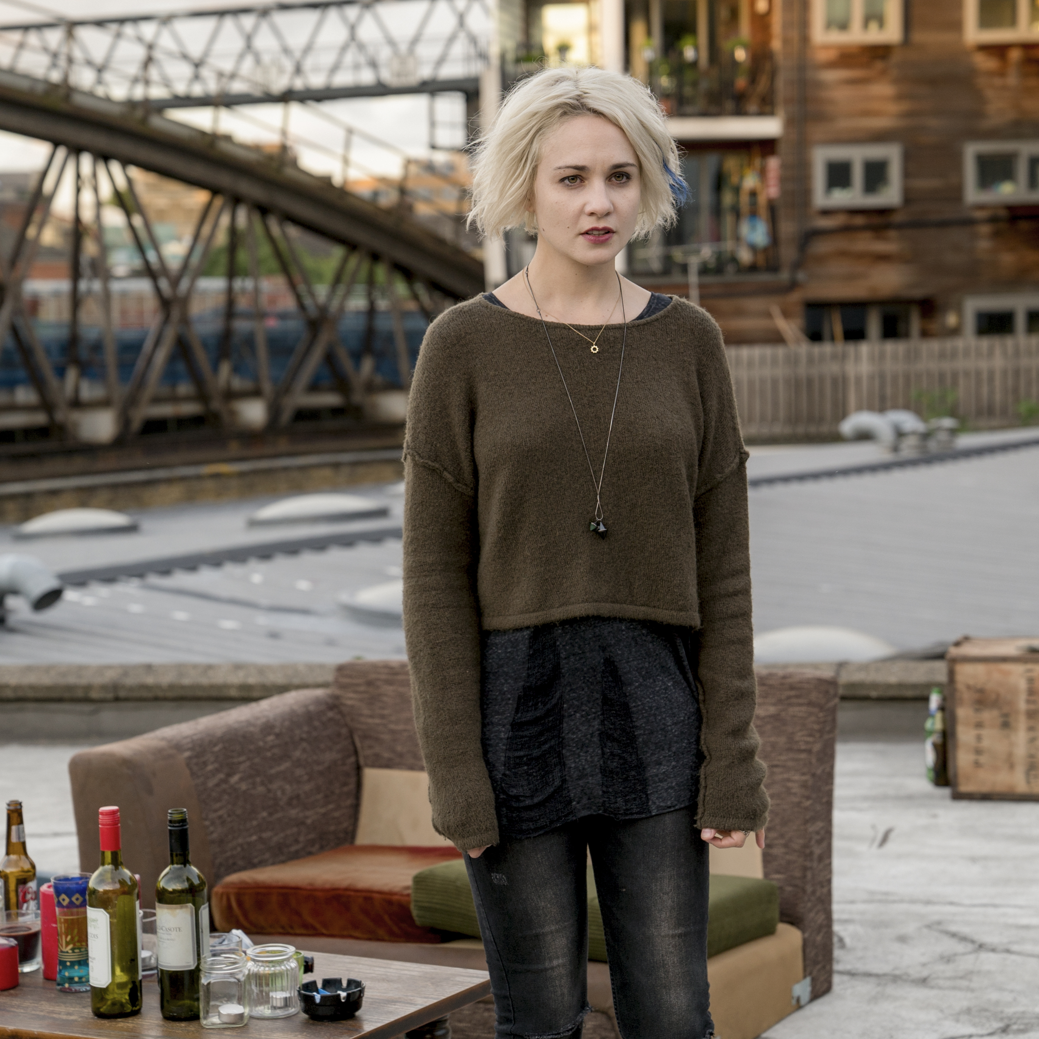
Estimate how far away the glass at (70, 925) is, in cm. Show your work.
Edges: (71, 875), (71, 992)
Physical span ≈ 17.5 cm
Span in the image = 992 - 875 = 117 px
Focal length ≈ 3020 px
Depth = focal length · physical span / span in the image = 3020 · 17.5 / 117 = 451.7 cm
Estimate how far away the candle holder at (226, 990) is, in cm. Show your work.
Edges: (222, 954), (225, 1027)
Physical span ≈ 10.4 cm
Span in the image = √((225 - 222)² + (1027 - 954)²) = 73 px
Depth = focal length · physical span / span in the image = 3020 · 10.4 / 73 = 430.2 cm
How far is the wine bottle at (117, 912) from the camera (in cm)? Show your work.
Edges: (111, 805), (114, 1017)
Physical span ≈ 30.6 cm
Span in the image = √((114 - 111)² + (1017 - 805)²) = 212 px
Depth = focal length · physical span / span in the image = 3020 · 30.6 / 212 = 435.9 cm
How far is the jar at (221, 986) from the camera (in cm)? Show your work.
Edges: (222, 954), (225, 1027)
Physical span ≈ 10.4 cm
Span in the image = √((225 - 222)² + (1027 - 954)²) = 73 px
Depth = focal length · physical span / span in the image = 3020 · 10.4 / 73 = 430.2 cm
